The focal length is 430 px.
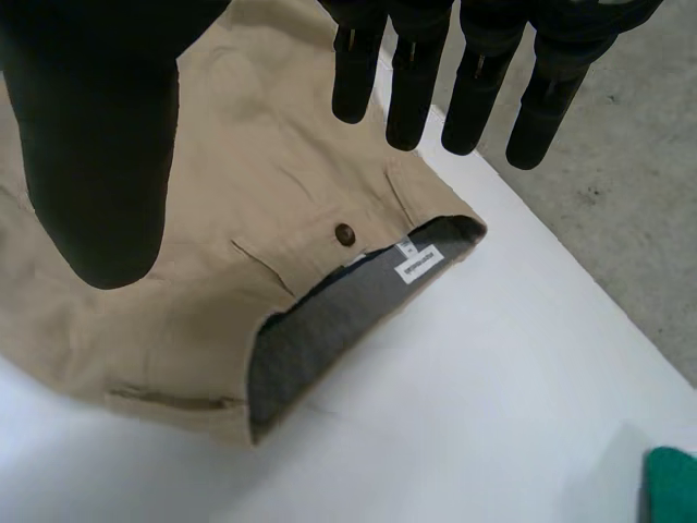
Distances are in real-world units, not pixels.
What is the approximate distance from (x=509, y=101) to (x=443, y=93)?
0.348ft

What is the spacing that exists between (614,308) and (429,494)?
1.481 ft

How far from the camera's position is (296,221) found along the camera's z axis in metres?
0.303

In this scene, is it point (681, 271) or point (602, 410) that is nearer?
point (602, 410)

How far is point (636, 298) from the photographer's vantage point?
560mm

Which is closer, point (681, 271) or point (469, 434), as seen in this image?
point (469, 434)

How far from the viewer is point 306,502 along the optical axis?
20.2 cm

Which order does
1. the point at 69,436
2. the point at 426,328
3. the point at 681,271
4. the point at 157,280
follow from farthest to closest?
the point at 681,271 → the point at 426,328 → the point at 157,280 → the point at 69,436

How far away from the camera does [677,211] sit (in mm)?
512

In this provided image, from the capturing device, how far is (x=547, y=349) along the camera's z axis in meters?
0.401

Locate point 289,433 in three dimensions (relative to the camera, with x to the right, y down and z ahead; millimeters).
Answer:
(-29, 90, 220)

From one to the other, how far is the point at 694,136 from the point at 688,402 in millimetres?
310

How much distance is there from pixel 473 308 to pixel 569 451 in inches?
5.11

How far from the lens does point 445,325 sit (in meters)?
0.343

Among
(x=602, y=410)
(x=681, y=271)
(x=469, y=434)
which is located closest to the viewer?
(x=469, y=434)

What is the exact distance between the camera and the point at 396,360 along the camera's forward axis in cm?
29.1

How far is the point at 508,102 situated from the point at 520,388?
0.436 m

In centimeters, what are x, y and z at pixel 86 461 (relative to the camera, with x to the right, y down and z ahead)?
(-10.4, 8.2, 17.1)

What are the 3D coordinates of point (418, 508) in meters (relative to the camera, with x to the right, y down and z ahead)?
(0.040, 0.136, 0.231)

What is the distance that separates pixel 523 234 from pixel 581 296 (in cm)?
10.2

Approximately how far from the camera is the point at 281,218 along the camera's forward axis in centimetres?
29.9

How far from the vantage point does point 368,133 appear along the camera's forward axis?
36.5 centimetres

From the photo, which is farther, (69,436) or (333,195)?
(333,195)
